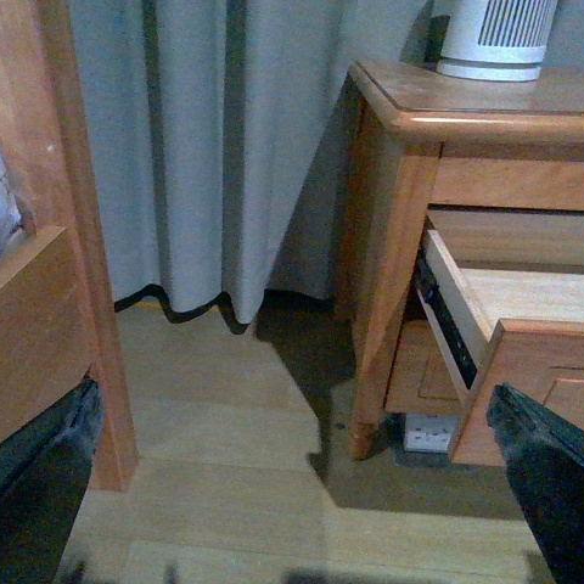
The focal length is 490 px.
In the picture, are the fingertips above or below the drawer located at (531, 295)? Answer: below
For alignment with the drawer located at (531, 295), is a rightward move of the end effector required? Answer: yep
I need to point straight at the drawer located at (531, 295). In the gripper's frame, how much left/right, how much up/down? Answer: right by 0.255 m, down by 0.154 m
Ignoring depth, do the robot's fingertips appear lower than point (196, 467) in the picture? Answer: nope
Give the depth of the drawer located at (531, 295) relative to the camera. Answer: 0.453 m
